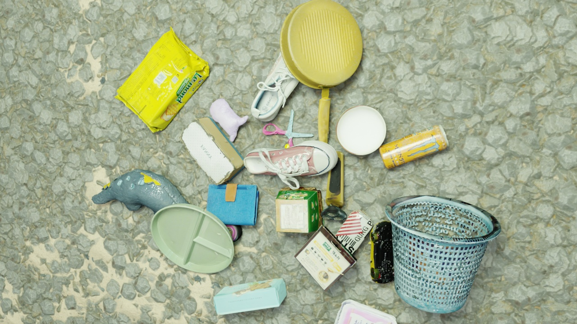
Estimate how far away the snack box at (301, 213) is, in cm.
99.5
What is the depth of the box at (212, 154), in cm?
105.3
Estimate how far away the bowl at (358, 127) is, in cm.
96.4
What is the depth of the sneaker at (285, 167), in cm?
98.0
